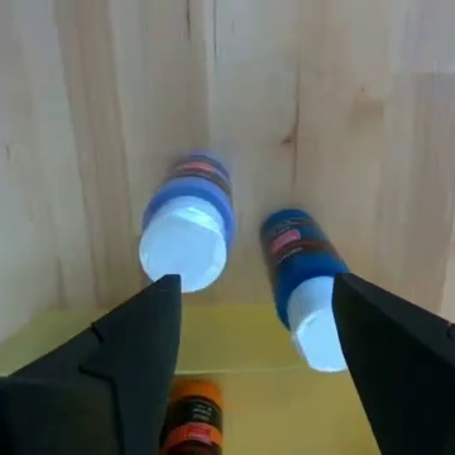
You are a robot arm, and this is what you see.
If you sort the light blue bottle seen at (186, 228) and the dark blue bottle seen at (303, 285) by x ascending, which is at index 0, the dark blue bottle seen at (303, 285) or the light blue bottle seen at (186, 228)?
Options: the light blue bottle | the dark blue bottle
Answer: the light blue bottle
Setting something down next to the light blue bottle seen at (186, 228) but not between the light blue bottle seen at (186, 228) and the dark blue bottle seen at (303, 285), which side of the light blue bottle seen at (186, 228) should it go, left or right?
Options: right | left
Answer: left
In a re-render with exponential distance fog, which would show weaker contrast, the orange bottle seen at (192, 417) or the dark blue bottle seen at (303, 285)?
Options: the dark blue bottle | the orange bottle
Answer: the orange bottle
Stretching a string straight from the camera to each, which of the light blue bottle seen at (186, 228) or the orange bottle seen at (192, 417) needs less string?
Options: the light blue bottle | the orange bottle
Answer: the light blue bottle
